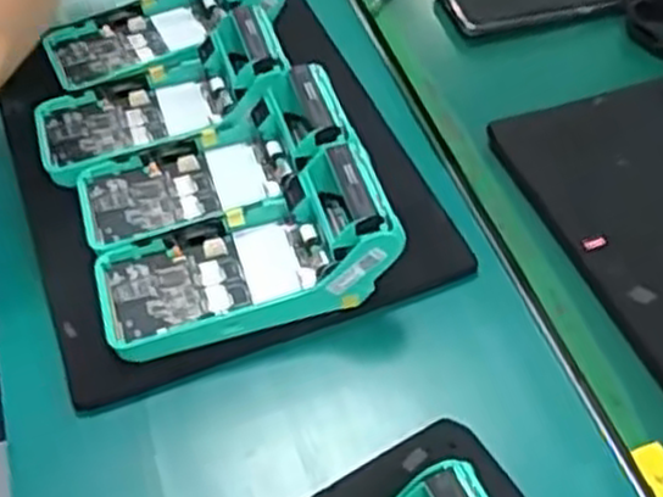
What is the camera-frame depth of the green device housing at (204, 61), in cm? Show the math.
Edges: (36, 125), (274, 32)
True span across the view ≈ 17.0 cm
Apparent span = √((274 - 36)² + (125 - 32)²) = 256 px
Focal length ≈ 890 px
Distance from the camera = focal length · true span / apparent span = 890 · 17.0 / 256 = 59.1 cm
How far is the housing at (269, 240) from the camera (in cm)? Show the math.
Edges: (106, 340), (390, 203)
True span across the view ≈ 17.9 cm
Apparent span = √((390 - 106)² + (340 - 203)²) = 315 px
Distance from the camera = focal length · true span / apparent span = 890 · 17.9 / 315 = 50.6 cm
